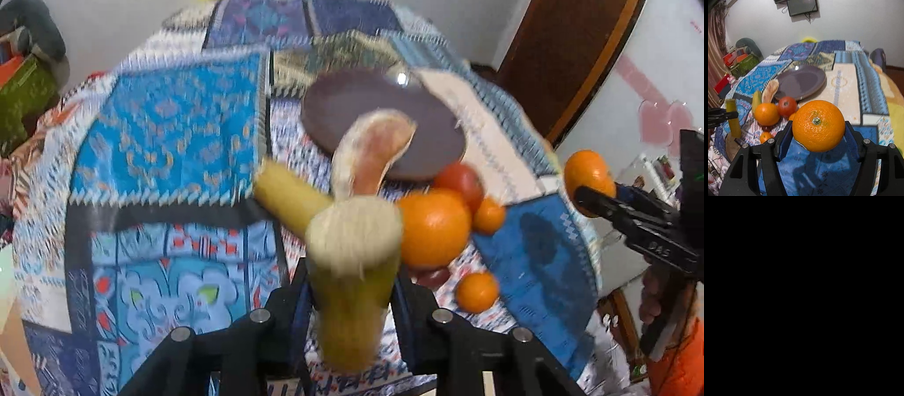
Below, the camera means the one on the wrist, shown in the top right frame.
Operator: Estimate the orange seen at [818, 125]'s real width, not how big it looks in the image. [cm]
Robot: 5.8 centimetres.
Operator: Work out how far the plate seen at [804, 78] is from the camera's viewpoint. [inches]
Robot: 12.8 inches.
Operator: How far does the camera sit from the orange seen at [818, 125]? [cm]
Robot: 9.0 centimetres.
